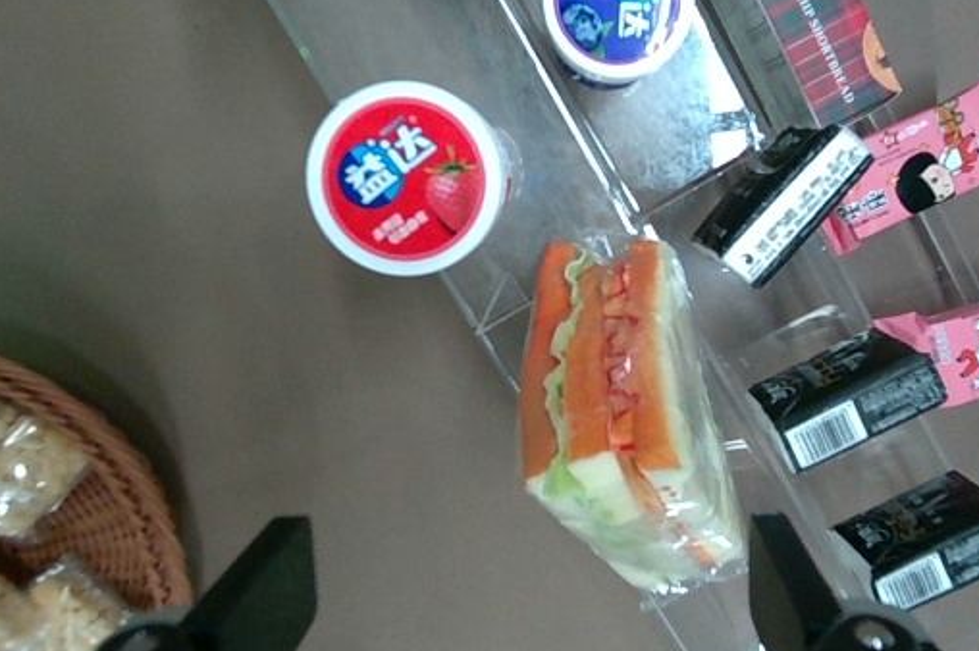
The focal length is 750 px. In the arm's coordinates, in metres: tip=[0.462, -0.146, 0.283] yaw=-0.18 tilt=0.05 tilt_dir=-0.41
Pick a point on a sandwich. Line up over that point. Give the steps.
Sandwich: at (621, 447)
Where the gripper would land: (541, 432)
Error right in the picture ≈ 0.021 m
Error up in the picture ≈ 0.001 m
Picture right, in the arm's axes = (cos(yaw), sin(yaw)) = (cos(-0.18), sin(-0.18)) = (0.984, -0.179)
Picture up, in the arm's axes = (-sin(yaw), cos(yaw)) = (0.179, 0.984)
Move = error right × picture right + error up × picture up = 0.021 × (0.984, -0.179) + 0.001 × (0.179, 0.984) = (0.021, -0.003) m
Target = tip + move = (0.462, -0.146) + (0.021, -0.003) = (0.483, -0.149) m
Length of the move = √(0.021² + (-0.003)²) = 0.021 m
Lined up before the move (within 0.02 m)? 0.021 ≥ 0.02, so no
